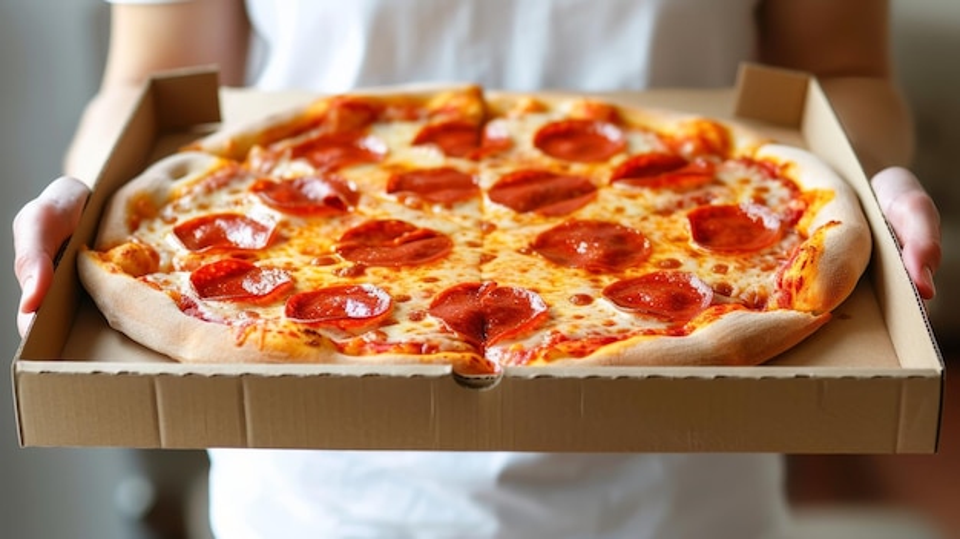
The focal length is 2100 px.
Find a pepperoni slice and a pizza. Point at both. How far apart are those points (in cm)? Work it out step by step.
Pepperoni slice: pixel (592, 246), depth ≈ 87.5 cm
Pizza: pixel (477, 238), depth ≈ 89.4 cm
Gap across the image ≈ 4.8 cm
Depth gap = 89.4 - 87.5 = 1.9 cm
Distance = √(gap across the image² + depth gap²) = √(4.8² + 1.9²) = 5.2 cm
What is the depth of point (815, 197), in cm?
89.4
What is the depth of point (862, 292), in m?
0.832
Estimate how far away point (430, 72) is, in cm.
104.9
